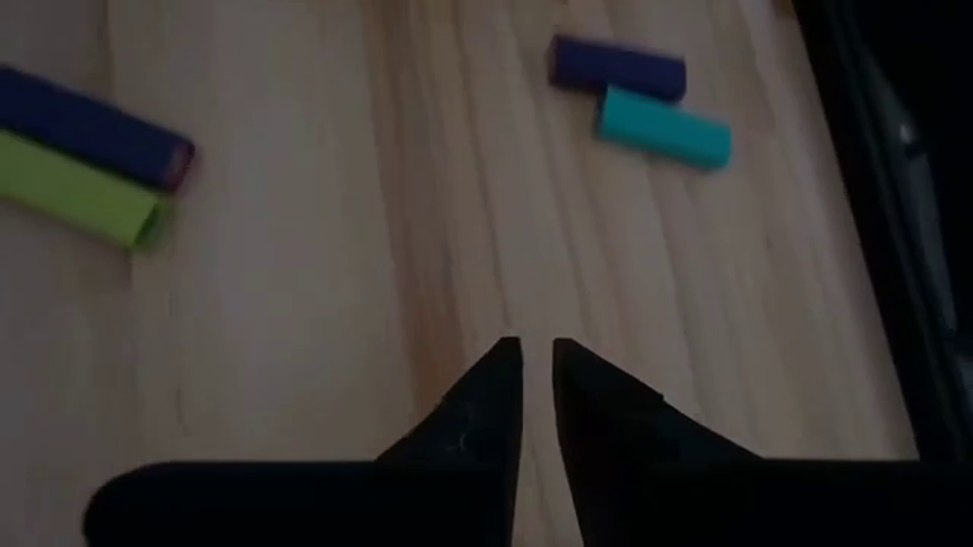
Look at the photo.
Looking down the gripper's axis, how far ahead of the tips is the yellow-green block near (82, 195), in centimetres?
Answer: 10.1 cm
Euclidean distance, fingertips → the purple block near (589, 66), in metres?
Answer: 0.201 m
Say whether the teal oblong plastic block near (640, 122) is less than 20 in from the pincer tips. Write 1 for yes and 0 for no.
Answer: 1
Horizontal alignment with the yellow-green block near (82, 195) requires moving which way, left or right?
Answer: Left
